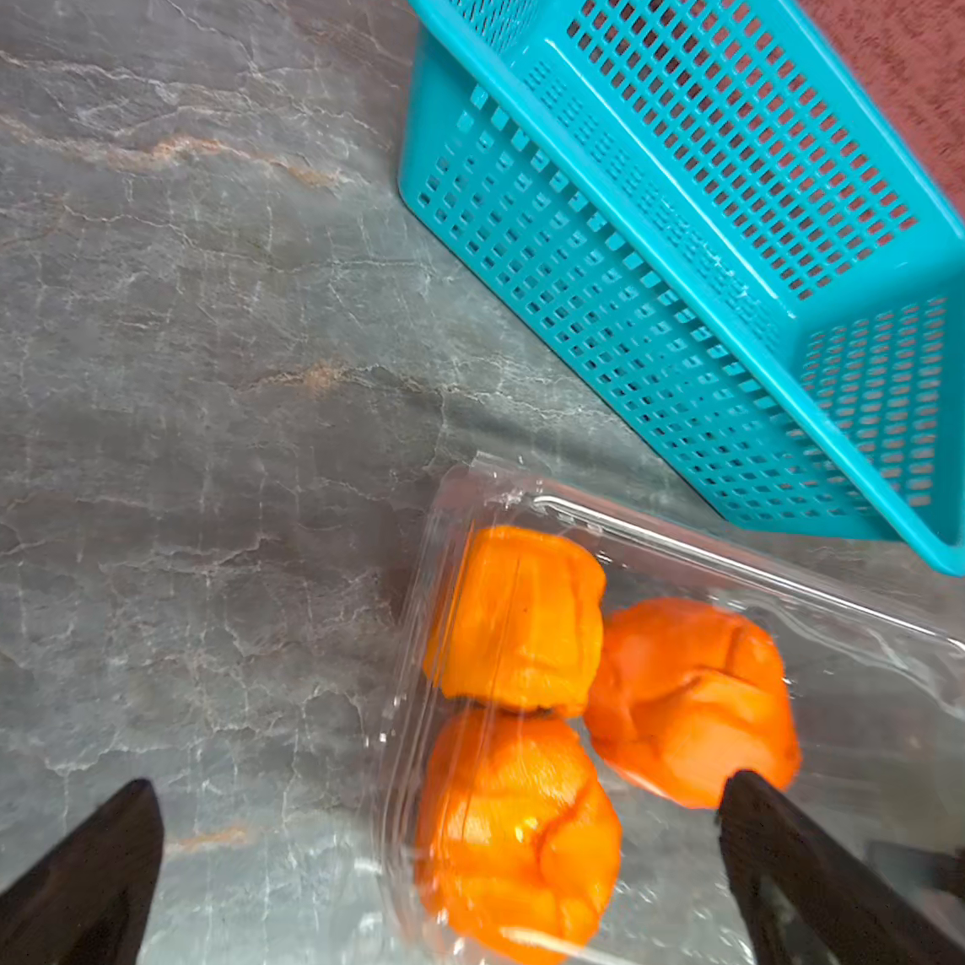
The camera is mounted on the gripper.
* **lateral gap from the jaws to the teal basket located at (660,170):** 15.8 cm to the right
* **lateral gap from the jaws to the lumpy orange fruit located at (513,651):** 2.4 cm to the right
* **the lumpy orange fruit located at (513,651) forward offset from the jaw tips along the gripper's axis:** 8.7 cm
* **the teal basket located at (660,170) forward offset from the jaw tips along the gripper's axis:** 39.8 cm
